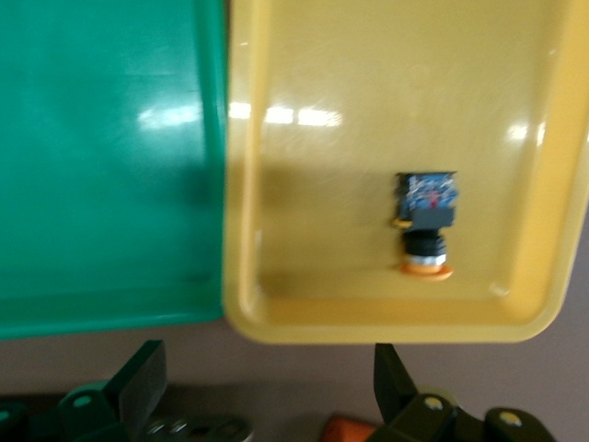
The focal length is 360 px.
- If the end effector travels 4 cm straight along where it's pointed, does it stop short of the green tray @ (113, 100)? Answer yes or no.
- yes
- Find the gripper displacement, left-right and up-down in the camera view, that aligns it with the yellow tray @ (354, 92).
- 5.3 cm right, 14.1 cm up
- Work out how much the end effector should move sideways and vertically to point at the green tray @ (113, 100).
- 11.1 cm left, 13.2 cm up
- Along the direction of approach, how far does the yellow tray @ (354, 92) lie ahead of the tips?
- 10.7 cm
